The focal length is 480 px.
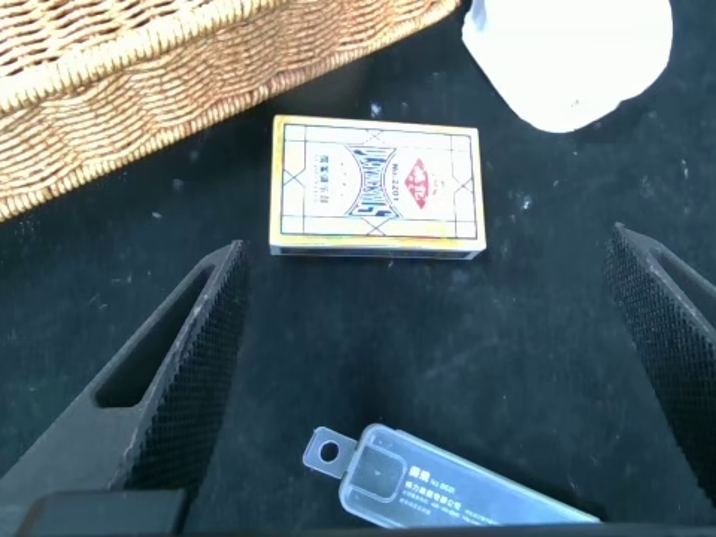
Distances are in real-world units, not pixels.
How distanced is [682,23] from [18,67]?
338 mm

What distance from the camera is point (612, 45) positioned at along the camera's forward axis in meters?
0.224

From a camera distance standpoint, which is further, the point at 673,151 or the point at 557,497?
the point at 673,151

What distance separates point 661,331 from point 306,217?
0.485 ft

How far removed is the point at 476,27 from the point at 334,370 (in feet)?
0.619

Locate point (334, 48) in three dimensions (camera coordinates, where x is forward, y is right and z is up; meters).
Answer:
(0.233, -0.011, 0.106)

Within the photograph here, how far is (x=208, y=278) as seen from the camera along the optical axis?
99 mm

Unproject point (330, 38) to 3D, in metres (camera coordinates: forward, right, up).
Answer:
(0.224, -0.012, 0.107)

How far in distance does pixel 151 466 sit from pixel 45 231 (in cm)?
18.7

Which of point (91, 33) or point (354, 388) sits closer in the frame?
point (91, 33)

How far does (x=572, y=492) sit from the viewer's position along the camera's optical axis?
8.17 inches

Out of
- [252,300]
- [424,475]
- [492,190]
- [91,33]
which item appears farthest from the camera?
[492,190]

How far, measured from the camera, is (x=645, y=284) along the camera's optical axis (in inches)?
3.86

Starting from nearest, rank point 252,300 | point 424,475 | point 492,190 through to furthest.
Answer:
1. point 424,475
2. point 252,300
3. point 492,190

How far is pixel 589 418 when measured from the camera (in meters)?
0.216

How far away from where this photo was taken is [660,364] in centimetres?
9.5

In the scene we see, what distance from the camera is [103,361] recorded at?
20.6 centimetres

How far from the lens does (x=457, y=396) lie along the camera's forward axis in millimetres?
214

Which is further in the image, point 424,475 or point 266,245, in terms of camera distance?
point 266,245

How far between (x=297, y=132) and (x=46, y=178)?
0.342 ft

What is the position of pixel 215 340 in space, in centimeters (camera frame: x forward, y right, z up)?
(9.3, -2.7, -1.4)

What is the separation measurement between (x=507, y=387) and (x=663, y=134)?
0.169 m

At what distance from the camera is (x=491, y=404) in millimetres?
214
